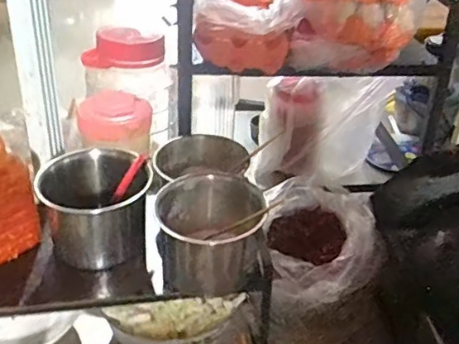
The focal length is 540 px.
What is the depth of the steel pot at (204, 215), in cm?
67.1
